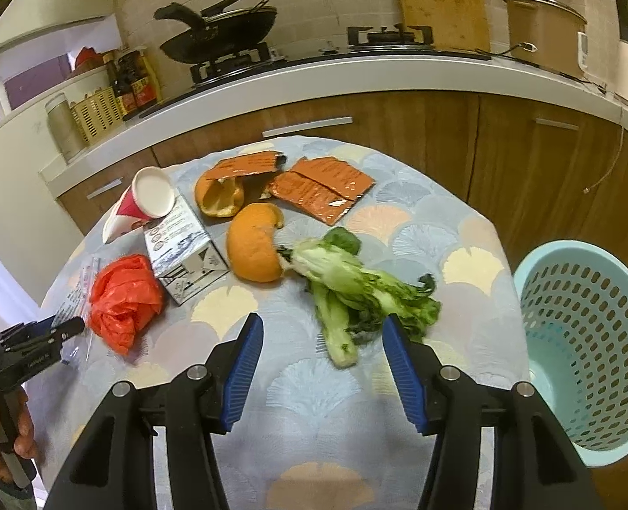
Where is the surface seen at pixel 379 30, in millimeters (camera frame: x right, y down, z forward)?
(156, -566, 487)

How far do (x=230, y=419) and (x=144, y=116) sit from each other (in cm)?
61.0

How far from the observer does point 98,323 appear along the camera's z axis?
0.167 meters

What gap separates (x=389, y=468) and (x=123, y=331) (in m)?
0.201

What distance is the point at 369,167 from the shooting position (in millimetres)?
291

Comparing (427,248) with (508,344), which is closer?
(508,344)

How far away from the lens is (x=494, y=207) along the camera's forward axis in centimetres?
49.4

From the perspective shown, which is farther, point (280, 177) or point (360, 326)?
point (280, 177)

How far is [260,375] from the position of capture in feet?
0.518

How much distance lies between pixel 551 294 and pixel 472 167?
0.282 meters

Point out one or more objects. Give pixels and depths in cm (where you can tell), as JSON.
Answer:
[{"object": "bok choy", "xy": [362, 290], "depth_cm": 14.6}, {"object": "kitchen counter", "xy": [369, 76], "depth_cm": 32.6}, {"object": "light blue perforated basket", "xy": [589, 343]}, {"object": "round table", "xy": [326, 413], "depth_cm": 13.5}]

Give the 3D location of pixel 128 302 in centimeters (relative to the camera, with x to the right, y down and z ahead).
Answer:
(-14.2, 3.6, 16.9)

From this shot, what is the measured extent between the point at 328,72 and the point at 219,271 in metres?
0.314

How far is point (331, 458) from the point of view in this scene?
11.6cm

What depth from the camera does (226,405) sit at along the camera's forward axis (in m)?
0.063

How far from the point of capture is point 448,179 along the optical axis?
1.506 feet

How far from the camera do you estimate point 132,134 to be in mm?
380

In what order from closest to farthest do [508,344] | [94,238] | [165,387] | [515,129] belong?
[165,387], [508,344], [94,238], [515,129]
